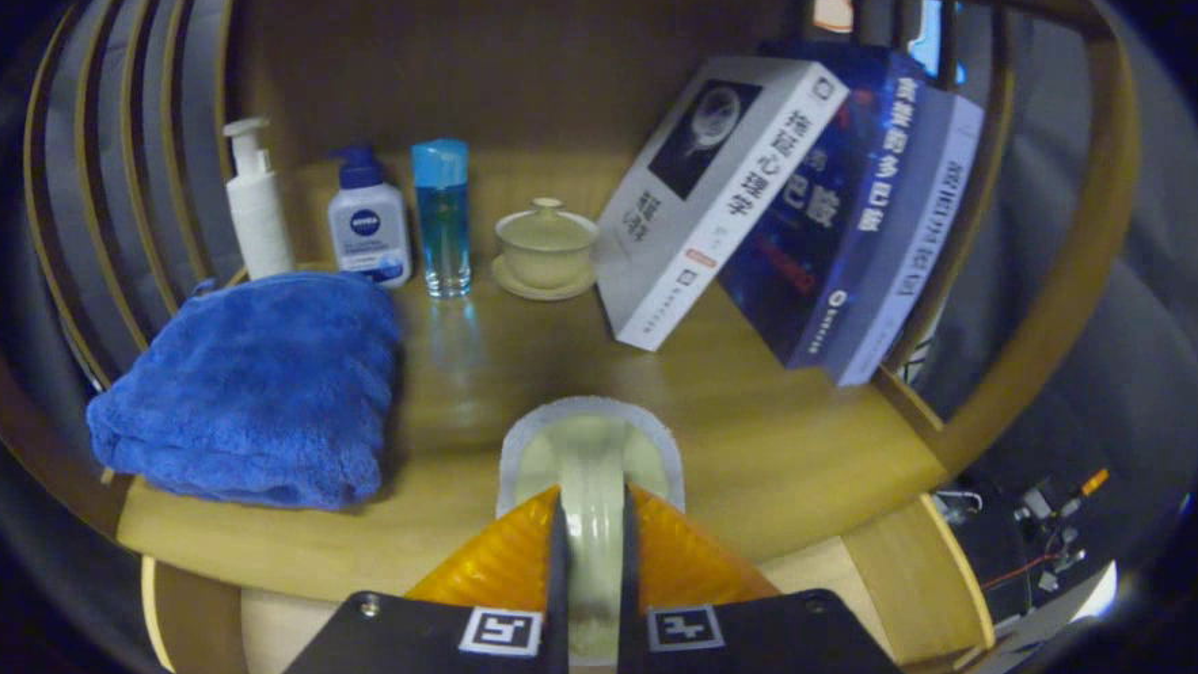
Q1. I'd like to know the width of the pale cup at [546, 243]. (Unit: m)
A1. 0.071 m

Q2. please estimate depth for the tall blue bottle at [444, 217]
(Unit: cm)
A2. Maybe 30.3 cm.

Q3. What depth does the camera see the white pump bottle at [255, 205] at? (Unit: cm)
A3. It's roughly 25.1 cm from the lens.

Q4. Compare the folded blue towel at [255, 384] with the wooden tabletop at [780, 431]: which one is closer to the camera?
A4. The closer one is the folded blue towel.

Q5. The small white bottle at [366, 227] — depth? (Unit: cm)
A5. Looks like 30.6 cm.

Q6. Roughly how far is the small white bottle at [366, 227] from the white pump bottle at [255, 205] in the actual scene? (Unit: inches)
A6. It's about 3.9 in.

